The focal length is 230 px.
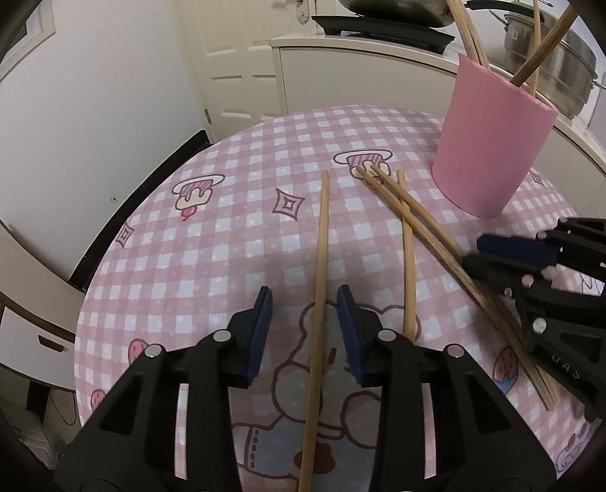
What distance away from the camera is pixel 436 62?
0.26 metres

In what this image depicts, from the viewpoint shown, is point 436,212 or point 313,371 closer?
point 313,371

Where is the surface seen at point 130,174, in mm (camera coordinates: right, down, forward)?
(-1041, -353, 1084)

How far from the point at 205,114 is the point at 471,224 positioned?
5.300ft

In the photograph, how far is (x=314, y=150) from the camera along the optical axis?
207 mm

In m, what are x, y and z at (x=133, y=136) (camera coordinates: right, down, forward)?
(-0.986, -0.559, 0.997)

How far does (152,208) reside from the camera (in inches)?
7.24

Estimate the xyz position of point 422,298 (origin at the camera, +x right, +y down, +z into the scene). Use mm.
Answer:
(70, 39, 122)

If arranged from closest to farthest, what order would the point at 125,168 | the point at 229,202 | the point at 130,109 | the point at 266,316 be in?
the point at 266,316 → the point at 229,202 → the point at 130,109 → the point at 125,168

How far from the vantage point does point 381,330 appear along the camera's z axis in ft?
0.26

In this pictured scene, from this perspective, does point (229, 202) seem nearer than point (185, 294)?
No

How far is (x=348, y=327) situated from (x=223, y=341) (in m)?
0.05

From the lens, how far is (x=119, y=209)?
1.08 metres

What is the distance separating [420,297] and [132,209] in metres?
1.56

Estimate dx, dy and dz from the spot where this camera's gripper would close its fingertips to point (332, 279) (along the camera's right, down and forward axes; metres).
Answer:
(0.016, -0.008, 0.005)

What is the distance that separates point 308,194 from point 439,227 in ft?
0.33

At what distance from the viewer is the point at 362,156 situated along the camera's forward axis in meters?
0.20

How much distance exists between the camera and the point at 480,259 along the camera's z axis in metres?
0.11

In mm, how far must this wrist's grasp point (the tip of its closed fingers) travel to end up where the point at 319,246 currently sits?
32

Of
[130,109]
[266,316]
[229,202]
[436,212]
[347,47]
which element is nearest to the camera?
[266,316]

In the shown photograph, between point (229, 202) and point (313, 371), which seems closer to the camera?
point (313, 371)

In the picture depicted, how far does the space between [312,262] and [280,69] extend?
45.5 centimetres

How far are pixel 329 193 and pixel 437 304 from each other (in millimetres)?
109

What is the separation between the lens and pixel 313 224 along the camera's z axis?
0.520 ft

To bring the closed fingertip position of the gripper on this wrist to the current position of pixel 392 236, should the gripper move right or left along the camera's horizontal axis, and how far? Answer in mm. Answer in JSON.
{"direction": "right", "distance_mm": 59}

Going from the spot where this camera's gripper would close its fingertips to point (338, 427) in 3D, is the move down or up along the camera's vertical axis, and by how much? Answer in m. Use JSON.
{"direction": "down", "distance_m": 0.062}

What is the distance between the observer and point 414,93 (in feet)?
1.07
